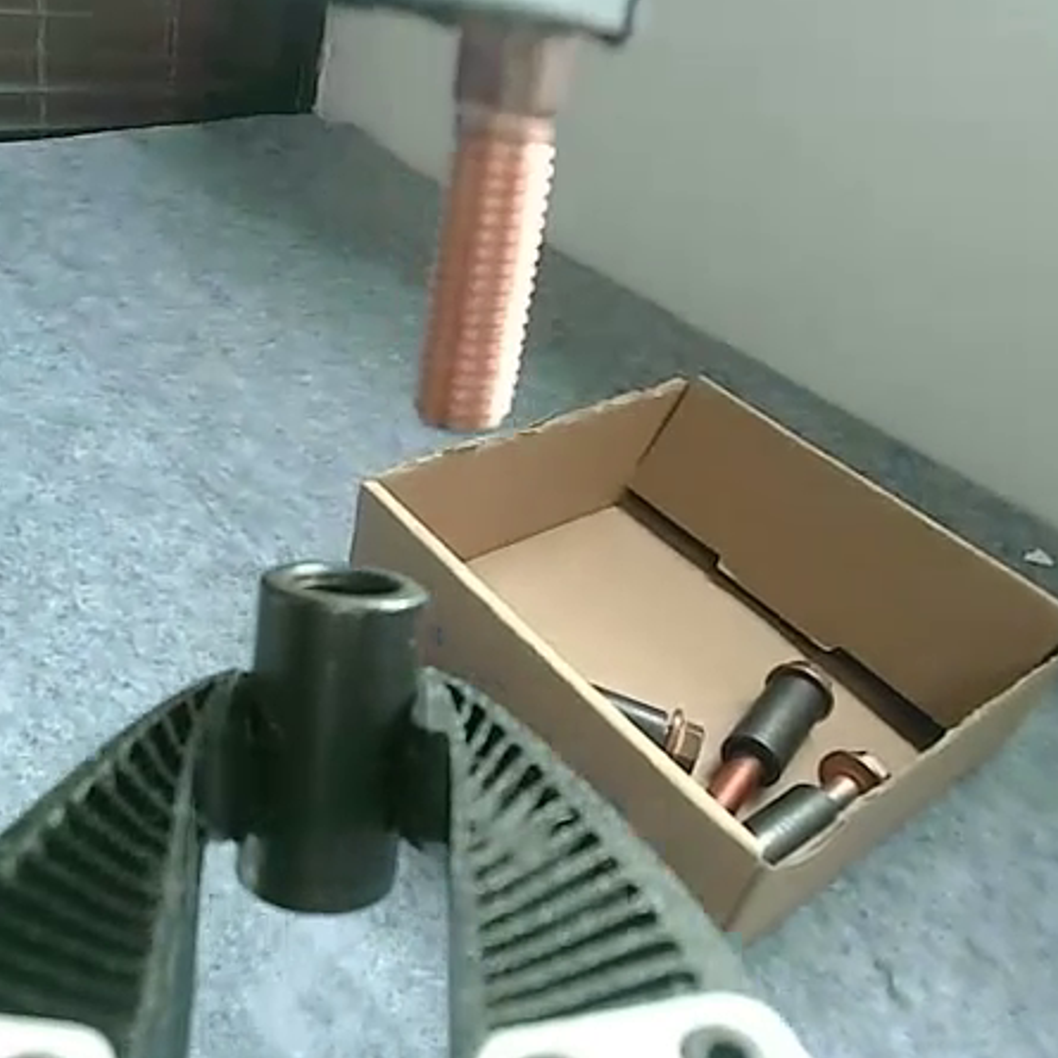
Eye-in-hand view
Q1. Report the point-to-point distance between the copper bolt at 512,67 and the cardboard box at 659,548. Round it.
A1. Close to 32 cm.

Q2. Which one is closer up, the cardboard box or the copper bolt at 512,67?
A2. It's the copper bolt.

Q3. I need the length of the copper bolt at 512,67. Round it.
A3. About 4 cm.

